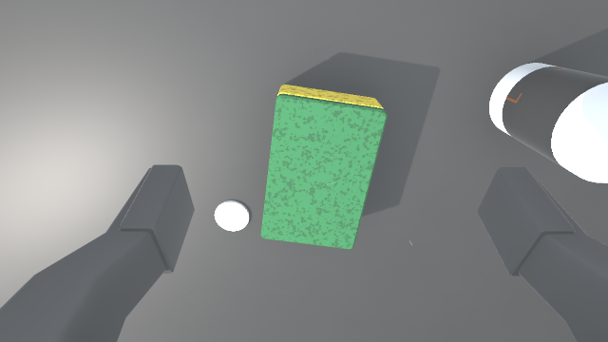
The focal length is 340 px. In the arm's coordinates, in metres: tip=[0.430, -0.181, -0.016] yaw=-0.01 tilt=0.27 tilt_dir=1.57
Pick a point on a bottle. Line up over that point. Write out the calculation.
Bottle: pixel (557, 116)
Where the gripper would land: (325, 118)
Gap right in the image ≈ 0.100 m
Gap up in the image ≈ 0.009 m
Image right, in the arm's axes = (cos(yaw), sin(yaw)) = (cos(-0.01), sin(-0.01)) = (1.000, -0.010)
Image up, in the arm's axes = (-sin(yaw), cos(yaw)) = (0.010, 1.000)
Move = gap right × image right + gap up × image up = 0.100 × (1.000, -0.010) + 0.009 × (0.010, 1.000) = (0.100, 0.008) m
Target = tip + move = (0.430, -0.181) + (0.100, 0.008) = (0.530, -0.173) m
Distance to move = √(0.100² + 0.008²) = 0.100 m
Lined up already (within 0.02 m)? 0.100 ≥ 0.02, so no
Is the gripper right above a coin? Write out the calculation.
Coin: pixel (232, 216)
Where the gripper would land: (325, 118)
Gap right in the image ≈ -0.060 m
Gap up in the image ≈ -0.078 m
Image right, in the arm's axes = (cos(yaw), sin(yaw)) = (cos(-0.01), sin(-0.01)) = (1.000, -0.010)
Image up, in the arm's axes = (-sin(yaw), cos(yaw)) = (0.010, 1.000)
Move = gap right × image right + gap up × image up = -0.060 × (1.000, -0.010) + (-0.078) × (0.010, 1.000) = (-0.061, -0.077) m
Target = tip + move = (0.430, -0.181) + (-0.061, -0.077) = (0.369, -0.258) m
Distance to move = √((-0.061)² + (-0.077)²) = 0.098 m
Lined up (within 0.02 m)? 0.098 ≥ 0.02, so no
